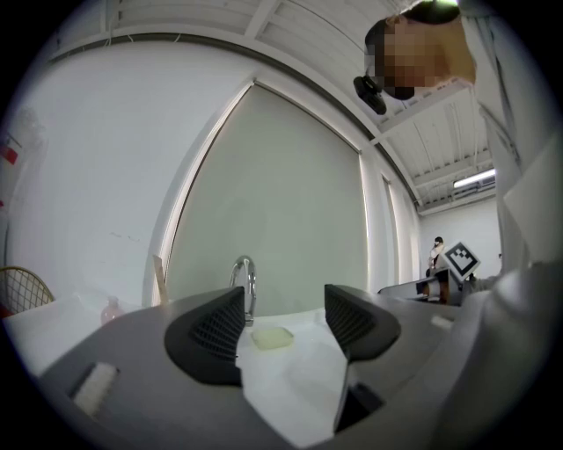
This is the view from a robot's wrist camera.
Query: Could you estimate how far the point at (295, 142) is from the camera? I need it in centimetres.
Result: Depth: 91.4 cm.
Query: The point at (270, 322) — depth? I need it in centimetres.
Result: 39.2 cm or so.
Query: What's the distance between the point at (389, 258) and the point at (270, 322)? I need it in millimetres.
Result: They're about 1242 mm apart.
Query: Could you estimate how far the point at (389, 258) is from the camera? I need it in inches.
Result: Close to 41.2 in.
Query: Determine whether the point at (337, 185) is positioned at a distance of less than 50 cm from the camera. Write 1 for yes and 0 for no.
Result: 0
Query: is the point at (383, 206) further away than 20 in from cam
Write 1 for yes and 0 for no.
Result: 1
